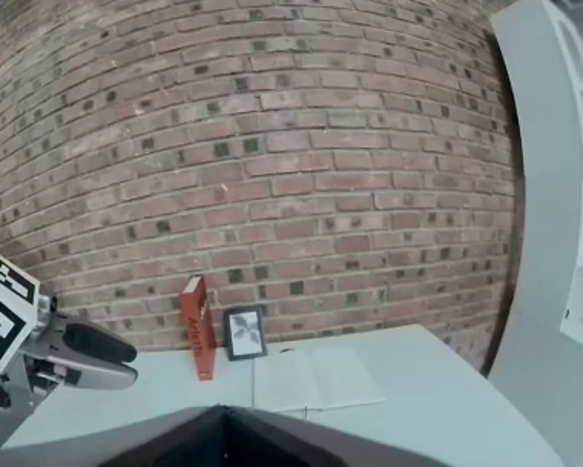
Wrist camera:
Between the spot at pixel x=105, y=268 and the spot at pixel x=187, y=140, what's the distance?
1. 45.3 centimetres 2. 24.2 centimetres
1
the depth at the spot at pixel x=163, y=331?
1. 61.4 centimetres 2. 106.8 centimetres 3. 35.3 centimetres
1
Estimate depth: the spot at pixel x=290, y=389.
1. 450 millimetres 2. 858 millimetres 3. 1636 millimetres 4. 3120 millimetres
1
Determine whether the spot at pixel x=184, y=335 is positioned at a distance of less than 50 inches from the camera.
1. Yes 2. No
1
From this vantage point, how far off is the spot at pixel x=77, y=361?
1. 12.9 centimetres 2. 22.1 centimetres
1
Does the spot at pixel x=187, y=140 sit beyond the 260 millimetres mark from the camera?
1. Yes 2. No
1
